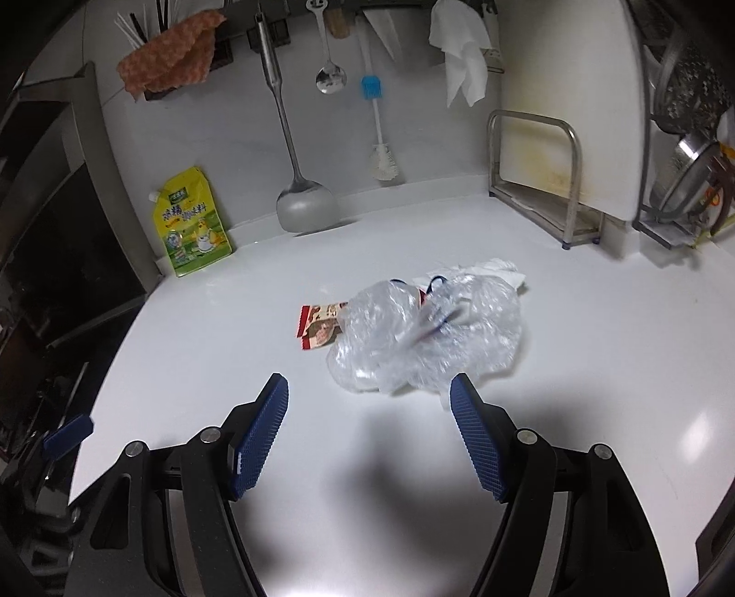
Based on this photo, what's the distance between the white paper scrap at (499, 269) and the white counter at (597, 349)?
12.6 centimetres
In this image, which is closer: the white paper scrap at (499, 269) or the white counter at (597, 349)?
The white counter
From where this photo was taken, how far away is the cutting board rack at (547, 184)?
30.5 centimetres
How much distance lies between the point at (395, 502) and the cutting board rack at (547, 184), point to point?
40.7 centimetres
So which is further, the point at (164, 261) or the point at (395, 502)?
The point at (164, 261)
Tell me how far it is between the point at (294, 423) and the point at (395, 381).
8.4 centimetres
Looking at this photo, would you say the point at (362, 159) is nearer to the camera than the point at (395, 381)?
Nope
